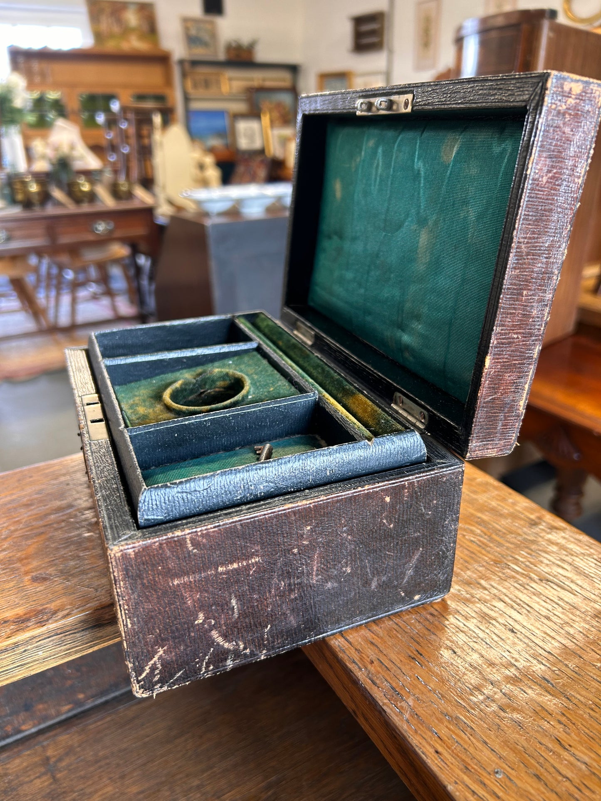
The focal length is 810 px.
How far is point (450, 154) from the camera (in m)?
0.43
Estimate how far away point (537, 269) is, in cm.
36.9
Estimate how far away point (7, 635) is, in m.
0.40
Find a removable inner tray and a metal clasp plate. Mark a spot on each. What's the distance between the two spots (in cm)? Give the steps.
Removable inner tray: at (231, 437), depth ≈ 43.2 cm
Metal clasp plate: at (384, 105), depth ≈ 43.5 cm
Difference across the image ≈ 19.7 cm
Depth difference = 43.5 − 43.2 = 0.3 cm
Straight-line distance = √(difference across the image² + depth difference²) = √(19.7² + 0.3²) = 19.7 cm
